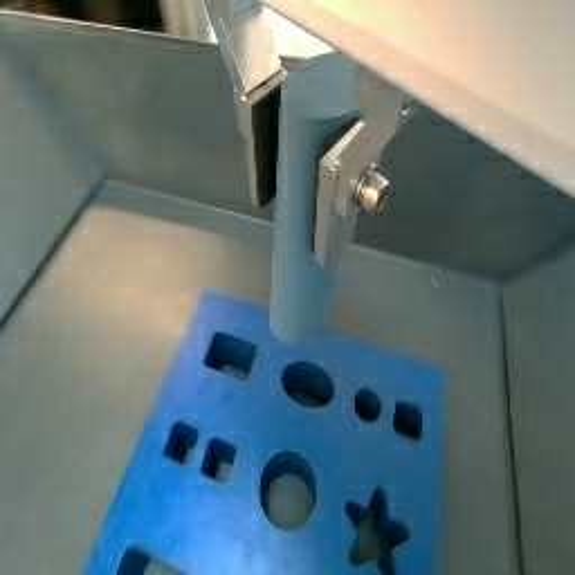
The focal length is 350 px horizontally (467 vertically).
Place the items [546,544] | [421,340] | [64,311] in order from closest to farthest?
[546,544] < [421,340] < [64,311]

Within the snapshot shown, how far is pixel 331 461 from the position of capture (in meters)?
0.268

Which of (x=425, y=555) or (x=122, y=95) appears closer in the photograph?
(x=425, y=555)

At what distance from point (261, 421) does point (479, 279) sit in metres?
0.288

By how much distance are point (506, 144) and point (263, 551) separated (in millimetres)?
243

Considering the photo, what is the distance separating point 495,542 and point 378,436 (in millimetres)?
120

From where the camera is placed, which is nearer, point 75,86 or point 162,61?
point 162,61

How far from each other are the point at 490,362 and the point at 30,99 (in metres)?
0.614

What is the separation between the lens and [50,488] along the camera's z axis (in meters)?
0.309

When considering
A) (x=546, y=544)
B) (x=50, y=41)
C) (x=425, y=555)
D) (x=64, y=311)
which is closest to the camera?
(x=425, y=555)

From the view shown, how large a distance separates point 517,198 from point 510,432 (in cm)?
17.2

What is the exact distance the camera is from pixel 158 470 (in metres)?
0.266

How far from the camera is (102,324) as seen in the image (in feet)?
1.272

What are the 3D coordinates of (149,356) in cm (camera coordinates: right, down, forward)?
(-13.9, 5.4, 36.8)

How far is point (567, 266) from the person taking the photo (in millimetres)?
333

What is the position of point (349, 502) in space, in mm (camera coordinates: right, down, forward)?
(50, 118, 255)

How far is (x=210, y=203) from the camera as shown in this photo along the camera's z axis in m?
0.469

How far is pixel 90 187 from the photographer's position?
489mm

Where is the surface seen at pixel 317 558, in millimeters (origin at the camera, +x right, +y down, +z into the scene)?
(25, 139, 238)

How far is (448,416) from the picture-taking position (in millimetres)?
333

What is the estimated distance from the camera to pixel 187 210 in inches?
18.45

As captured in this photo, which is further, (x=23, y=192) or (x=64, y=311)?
(x=23, y=192)

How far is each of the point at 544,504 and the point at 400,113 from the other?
301 millimetres
